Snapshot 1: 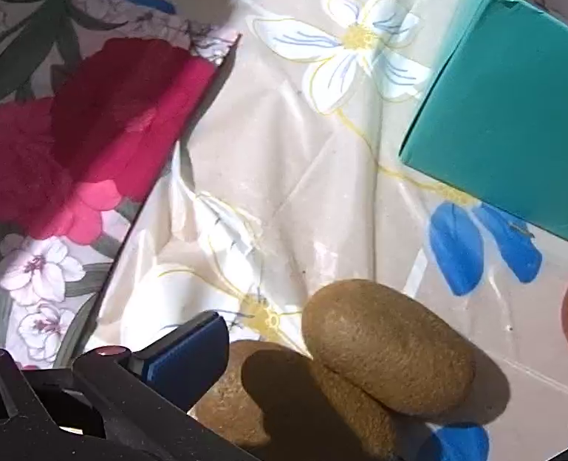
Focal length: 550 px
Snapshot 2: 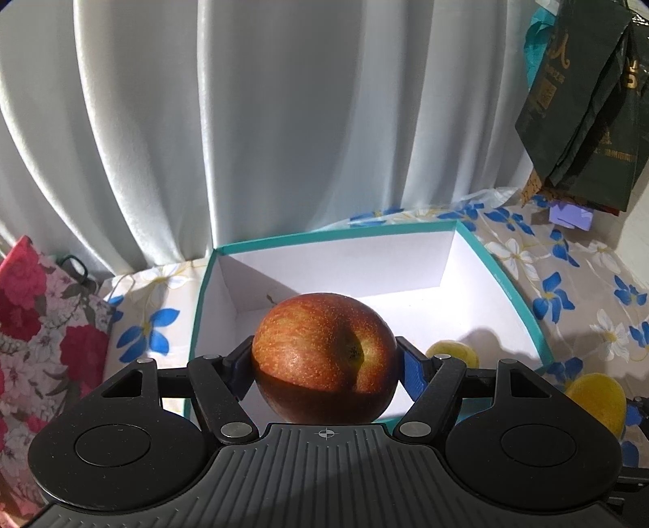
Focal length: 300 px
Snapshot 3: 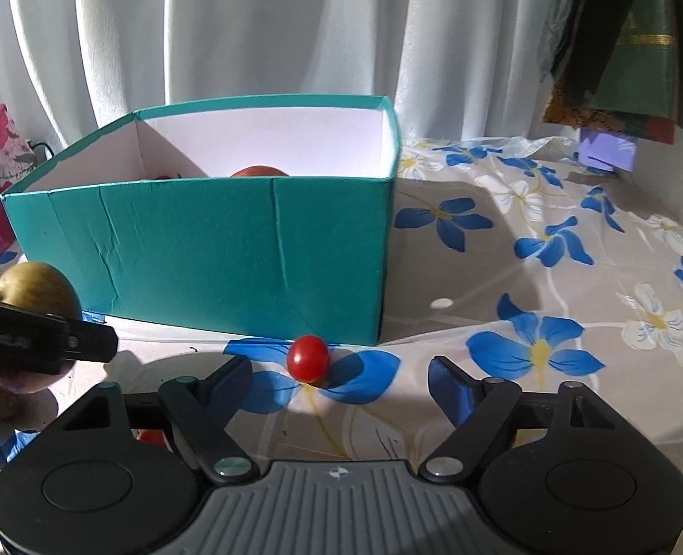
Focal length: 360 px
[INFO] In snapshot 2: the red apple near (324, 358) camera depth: 4.0 in
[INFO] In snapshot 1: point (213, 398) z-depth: 6.8 in
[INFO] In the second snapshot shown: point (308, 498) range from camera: 1.6 in
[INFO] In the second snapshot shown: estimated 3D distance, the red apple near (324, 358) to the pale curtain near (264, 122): 14.3 in
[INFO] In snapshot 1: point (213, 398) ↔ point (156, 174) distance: 4.3 in
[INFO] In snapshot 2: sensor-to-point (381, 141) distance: 18.1 in
